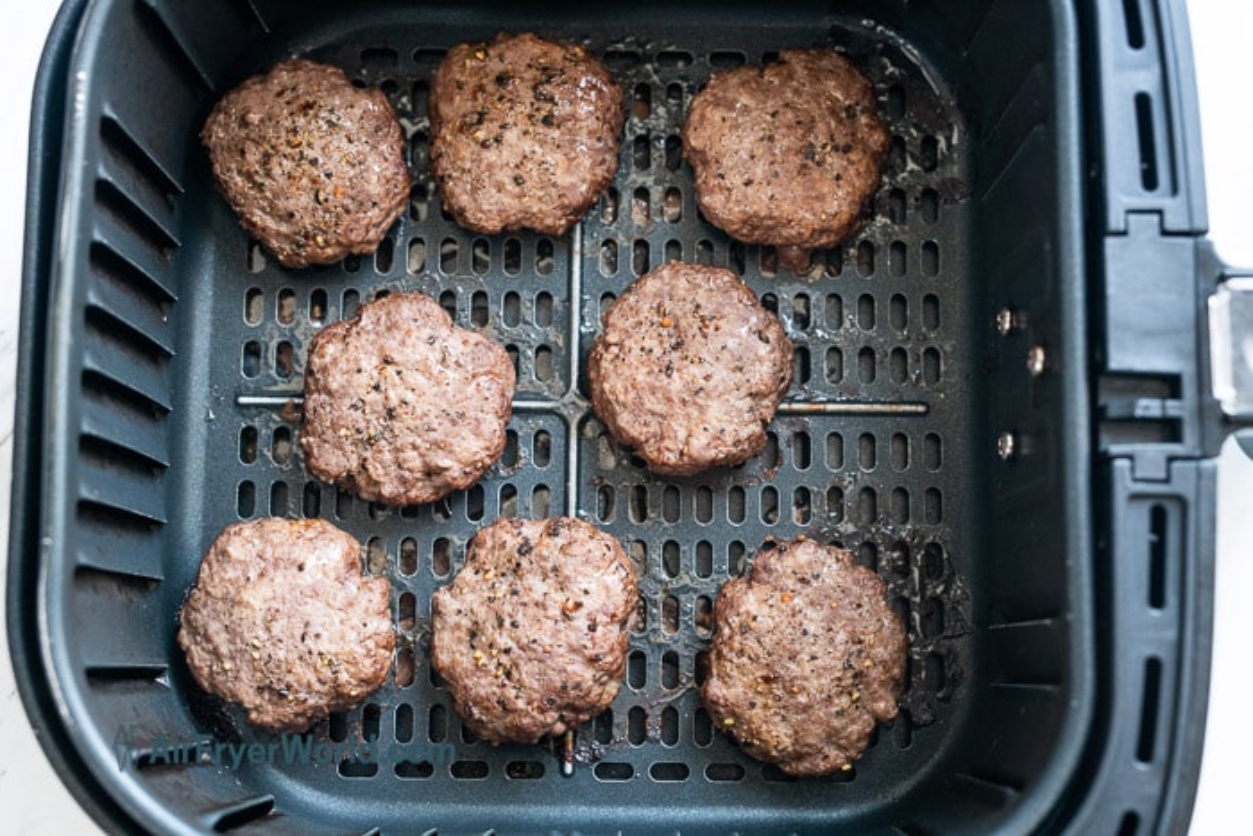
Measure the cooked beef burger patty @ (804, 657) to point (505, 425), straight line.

10.4 cm.

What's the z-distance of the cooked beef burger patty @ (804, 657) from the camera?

48.2 cm.

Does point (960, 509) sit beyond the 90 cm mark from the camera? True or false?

False.

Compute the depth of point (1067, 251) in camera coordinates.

43.1 cm.

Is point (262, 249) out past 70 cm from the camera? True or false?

False.

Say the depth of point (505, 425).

49.5 cm.

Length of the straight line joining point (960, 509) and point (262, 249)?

21.2 cm.

